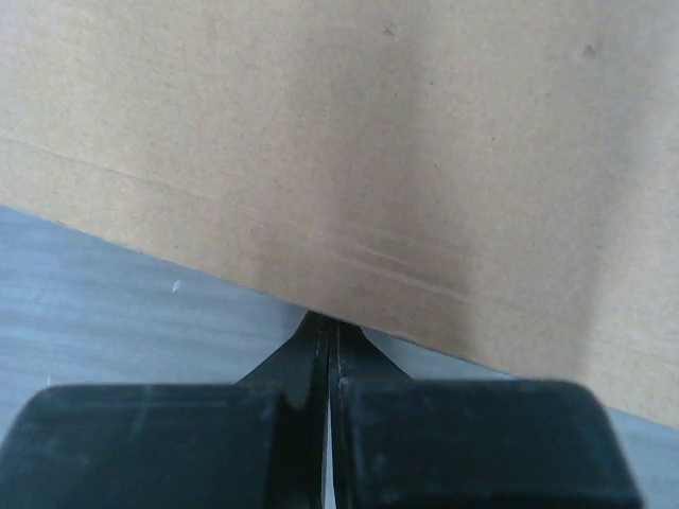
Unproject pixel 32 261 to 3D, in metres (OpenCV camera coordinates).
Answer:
(-0.128, 0.001, 0.175)

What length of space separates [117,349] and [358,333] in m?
0.116

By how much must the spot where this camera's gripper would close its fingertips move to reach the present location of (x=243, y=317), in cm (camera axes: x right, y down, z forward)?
(-3.2, 0.4, 1.0)

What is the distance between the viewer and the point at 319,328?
4.45 inches

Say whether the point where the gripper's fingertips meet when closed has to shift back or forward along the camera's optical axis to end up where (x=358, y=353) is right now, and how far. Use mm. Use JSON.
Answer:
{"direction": "back", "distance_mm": 55}

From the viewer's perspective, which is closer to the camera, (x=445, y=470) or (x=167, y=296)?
(x=445, y=470)

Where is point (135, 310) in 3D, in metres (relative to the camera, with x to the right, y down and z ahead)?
(-0.080, 0.021, 0.168)

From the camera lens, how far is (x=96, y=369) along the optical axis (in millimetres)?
174

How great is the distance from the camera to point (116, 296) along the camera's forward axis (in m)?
0.169

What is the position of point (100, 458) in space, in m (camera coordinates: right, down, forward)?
(-0.018, 0.015, 0.031)

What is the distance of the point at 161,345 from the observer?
0.548ft

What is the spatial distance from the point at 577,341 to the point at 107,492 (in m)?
0.123

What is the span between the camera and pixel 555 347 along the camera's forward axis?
11.7 cm

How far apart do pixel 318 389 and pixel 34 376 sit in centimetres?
17.0

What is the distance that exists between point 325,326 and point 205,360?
0.071 meters

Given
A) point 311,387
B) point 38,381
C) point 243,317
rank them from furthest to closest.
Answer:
1. point 38,381
2. point 243,317
3. point 311,387

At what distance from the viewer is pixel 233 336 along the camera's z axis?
16.1cm

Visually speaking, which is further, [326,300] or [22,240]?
[22,240]

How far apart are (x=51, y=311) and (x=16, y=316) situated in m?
0.018

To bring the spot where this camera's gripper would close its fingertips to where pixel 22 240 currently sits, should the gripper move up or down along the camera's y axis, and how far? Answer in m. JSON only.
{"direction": "up", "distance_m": 0.026}

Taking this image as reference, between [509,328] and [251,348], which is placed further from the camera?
[251,348]

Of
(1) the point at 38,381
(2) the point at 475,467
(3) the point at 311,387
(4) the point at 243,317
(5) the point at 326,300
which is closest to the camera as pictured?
(2) the point at 475,467

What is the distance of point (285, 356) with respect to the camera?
9.3 centimetres

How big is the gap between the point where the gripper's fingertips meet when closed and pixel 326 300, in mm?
46

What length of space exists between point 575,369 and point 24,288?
0.211m

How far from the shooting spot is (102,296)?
170 mm

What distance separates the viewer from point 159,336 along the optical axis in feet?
0.547
